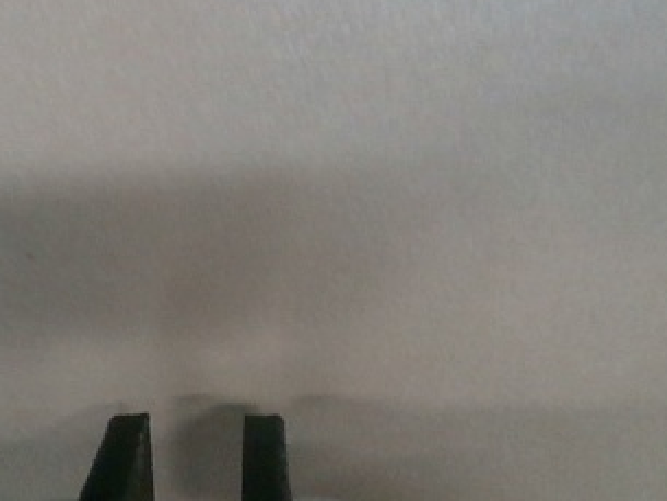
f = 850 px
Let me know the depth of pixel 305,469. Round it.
Roughly 18cm.
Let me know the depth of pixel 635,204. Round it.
Roughly 17cm.
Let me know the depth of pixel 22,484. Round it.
Roughly 17cm.
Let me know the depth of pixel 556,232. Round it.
Roughly 17cm.
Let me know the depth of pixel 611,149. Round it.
Roughly 17cm.
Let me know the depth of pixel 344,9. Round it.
Roughly 16cm.
